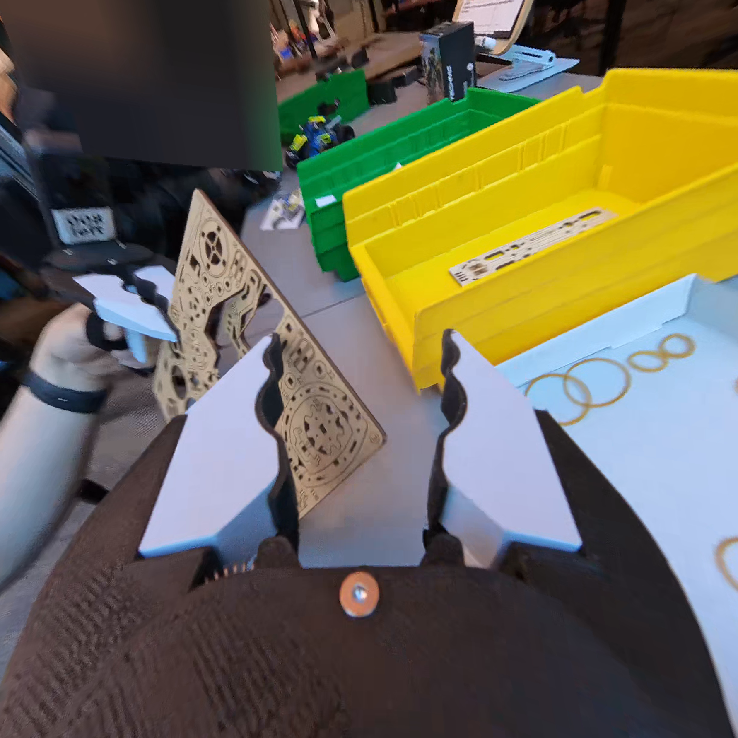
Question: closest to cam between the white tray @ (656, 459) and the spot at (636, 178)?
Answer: The white tray @ (656, 459).

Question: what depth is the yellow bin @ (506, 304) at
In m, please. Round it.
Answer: 0.20 m.

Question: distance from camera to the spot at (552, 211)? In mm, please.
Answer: 365 mm.

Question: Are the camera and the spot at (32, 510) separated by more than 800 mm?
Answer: No.

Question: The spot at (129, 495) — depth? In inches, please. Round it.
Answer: 3 in.

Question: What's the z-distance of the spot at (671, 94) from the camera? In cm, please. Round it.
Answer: 27 cm.

